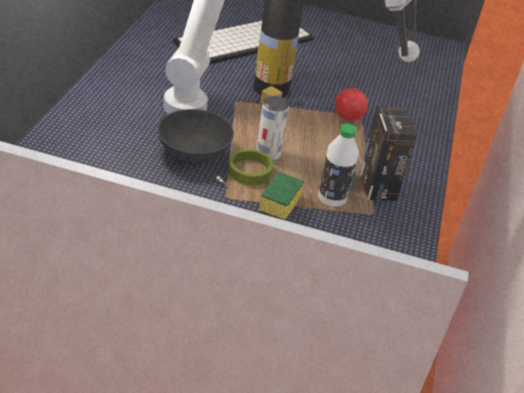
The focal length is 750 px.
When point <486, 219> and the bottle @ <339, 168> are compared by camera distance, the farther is point <486, 219>.
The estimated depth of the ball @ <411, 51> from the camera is 1.45 meters.
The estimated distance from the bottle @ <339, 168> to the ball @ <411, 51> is 0.27 meters.
